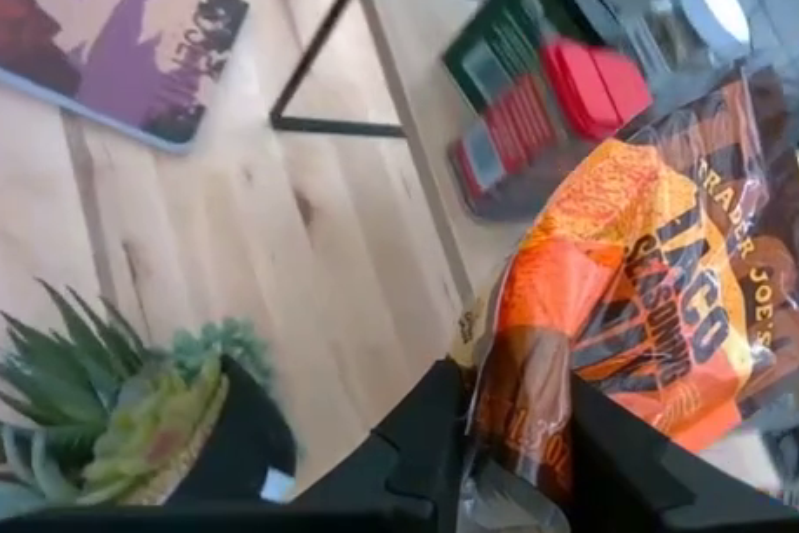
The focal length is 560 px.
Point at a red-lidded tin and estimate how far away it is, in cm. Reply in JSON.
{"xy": [571, 103], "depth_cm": 22.6}
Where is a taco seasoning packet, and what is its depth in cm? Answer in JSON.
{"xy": [667, 291], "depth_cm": 11.6}
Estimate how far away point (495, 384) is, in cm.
8.7
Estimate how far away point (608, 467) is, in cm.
7.0
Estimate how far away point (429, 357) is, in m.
0.420
